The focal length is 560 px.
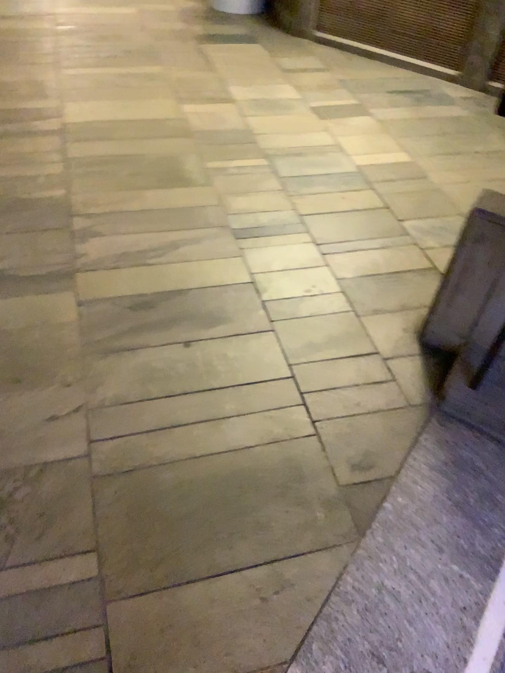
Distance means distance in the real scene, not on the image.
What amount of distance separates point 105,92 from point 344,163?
1.40 metres

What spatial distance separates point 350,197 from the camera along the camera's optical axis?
2.49 meters

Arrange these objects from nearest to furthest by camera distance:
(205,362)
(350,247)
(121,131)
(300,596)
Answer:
(300,596) < (205,362) < (350,247) < (121,131)

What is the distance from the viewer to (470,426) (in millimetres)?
1597

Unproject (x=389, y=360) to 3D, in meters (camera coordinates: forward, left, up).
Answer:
(1.78, -0.44, -0.10)

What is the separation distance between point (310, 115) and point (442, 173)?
0.82m

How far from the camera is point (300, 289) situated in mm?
2000

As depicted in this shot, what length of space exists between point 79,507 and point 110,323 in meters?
0.64

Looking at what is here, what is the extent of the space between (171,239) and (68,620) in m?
1.37

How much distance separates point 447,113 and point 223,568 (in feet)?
9.53

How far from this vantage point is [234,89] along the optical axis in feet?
10.7

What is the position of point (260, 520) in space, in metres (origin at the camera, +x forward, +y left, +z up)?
(1.36, -0.02, -0.46)

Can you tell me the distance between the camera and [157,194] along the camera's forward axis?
7.78 feet

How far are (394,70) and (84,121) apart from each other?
6.66ft

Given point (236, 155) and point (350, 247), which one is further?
point (236, 155)

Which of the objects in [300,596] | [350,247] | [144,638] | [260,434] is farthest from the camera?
[350,247]

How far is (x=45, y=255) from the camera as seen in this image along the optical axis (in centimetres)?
203

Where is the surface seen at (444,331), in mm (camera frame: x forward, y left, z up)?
(1735, -596, -6)

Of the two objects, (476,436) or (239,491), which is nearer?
(239,491)

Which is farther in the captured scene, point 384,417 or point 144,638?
point 384,417

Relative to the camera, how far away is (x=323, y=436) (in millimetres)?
1550

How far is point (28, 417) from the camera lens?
4.96 feet

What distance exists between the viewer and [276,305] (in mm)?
1927
